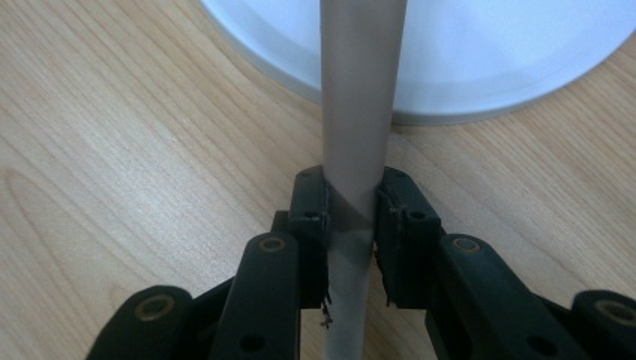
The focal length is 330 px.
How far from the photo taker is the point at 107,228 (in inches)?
4.75

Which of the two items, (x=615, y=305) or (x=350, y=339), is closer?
(x=615, y=305)

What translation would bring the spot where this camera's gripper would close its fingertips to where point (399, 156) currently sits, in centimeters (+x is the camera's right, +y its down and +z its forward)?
(2.3, -1.5, 1.5)

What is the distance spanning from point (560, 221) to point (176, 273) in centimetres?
14.8

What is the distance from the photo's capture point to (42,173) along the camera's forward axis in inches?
4.80

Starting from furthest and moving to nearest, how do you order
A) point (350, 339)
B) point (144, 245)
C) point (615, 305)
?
point (144, 245), point (350, 339), point (615, 305)

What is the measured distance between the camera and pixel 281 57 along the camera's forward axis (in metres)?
0.12

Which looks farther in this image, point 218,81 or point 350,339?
point 218,81

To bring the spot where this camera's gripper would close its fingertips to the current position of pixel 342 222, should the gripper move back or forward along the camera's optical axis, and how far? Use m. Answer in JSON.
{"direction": "back", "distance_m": 0.021}

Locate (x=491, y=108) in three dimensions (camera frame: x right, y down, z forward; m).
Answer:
(0.063, -0.026, 0.118)

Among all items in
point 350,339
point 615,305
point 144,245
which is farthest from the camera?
point 144,245

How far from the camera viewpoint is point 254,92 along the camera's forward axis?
128 millimetres

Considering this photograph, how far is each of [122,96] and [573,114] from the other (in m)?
0.18

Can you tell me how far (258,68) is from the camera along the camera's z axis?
12.8cm

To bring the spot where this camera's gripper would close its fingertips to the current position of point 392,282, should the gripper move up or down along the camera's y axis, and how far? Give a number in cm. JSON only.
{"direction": "down", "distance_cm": 1.9}

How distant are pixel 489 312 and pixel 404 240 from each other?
2.5 centimetres

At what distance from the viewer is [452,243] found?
7.1 centimetres

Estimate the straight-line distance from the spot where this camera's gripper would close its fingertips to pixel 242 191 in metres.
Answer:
0.04

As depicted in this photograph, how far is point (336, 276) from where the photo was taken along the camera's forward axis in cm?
9.5

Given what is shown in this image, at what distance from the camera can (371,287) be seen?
0.10 m

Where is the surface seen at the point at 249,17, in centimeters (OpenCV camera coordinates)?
(-2.5, -6.0, 11.9)

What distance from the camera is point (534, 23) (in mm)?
124

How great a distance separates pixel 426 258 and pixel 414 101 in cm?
6.4

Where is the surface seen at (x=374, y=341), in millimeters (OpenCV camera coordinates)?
(20, 56, 113)

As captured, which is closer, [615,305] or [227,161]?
[615,305]

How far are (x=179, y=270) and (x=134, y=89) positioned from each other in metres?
0.07

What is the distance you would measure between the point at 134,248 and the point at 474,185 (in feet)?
0.43
